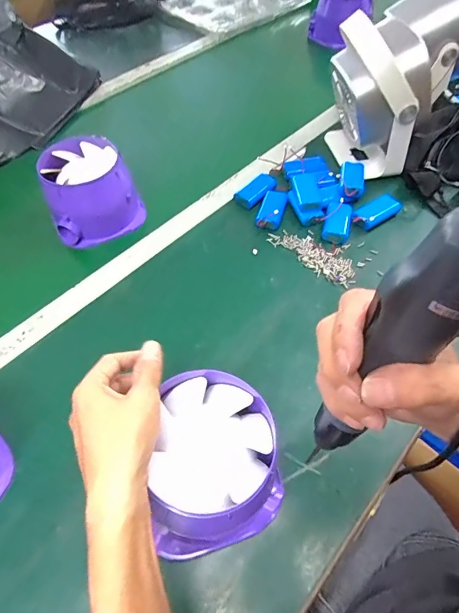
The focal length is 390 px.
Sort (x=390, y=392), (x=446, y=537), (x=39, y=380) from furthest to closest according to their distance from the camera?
1. (x=446, y=537)
2. (x=39, y=380)
3. (x=390, y=392)

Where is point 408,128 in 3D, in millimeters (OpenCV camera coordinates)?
(254, -253, 554)

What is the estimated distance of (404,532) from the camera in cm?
51.0

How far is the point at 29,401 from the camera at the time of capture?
17.25 inches

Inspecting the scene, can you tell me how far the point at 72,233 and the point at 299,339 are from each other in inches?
14.07

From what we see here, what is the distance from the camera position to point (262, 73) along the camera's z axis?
103.8 cm

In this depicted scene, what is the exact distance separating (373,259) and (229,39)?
2.493 feet

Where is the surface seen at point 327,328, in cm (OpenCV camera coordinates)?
(5.7, 1.3, 22.7)

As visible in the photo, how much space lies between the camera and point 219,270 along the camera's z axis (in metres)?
0.526

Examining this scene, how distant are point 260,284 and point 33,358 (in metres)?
0.297

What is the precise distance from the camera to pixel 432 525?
516 millimetres

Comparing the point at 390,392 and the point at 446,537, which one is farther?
the point at 446,537

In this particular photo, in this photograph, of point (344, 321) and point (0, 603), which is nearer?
point (344, 321)

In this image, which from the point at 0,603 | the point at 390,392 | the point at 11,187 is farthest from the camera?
the point at 11,187

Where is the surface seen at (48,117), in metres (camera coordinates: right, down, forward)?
(-0.355, -0.372, 0.765)

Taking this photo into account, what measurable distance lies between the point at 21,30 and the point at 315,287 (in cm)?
79.8

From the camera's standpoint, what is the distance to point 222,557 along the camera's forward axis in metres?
0.353

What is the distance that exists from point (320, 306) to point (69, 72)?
2.379 ft

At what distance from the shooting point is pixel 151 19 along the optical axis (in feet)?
3.444

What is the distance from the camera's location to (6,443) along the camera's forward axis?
41.0cm

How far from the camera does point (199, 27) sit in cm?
96.2

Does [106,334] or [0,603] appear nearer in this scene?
[0,603]

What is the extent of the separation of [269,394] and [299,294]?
13.6 centimetres
